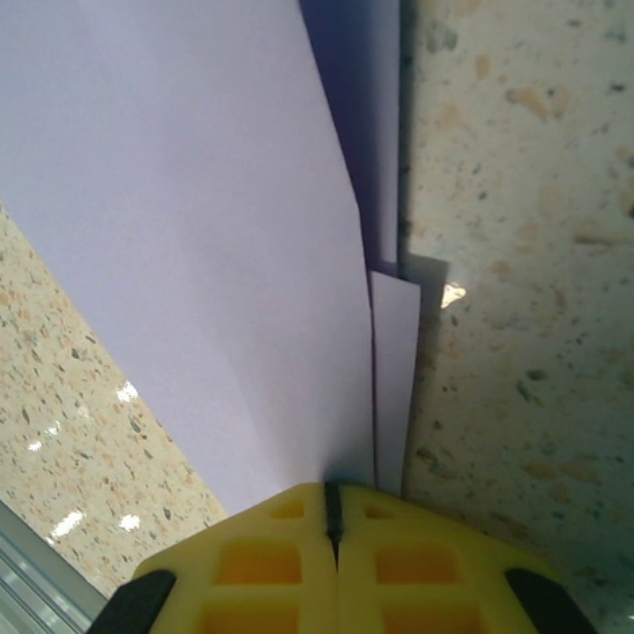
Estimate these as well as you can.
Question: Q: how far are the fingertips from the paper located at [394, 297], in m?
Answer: 0.044

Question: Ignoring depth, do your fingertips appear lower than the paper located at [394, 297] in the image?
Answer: yes

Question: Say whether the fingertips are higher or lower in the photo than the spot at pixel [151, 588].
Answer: higher

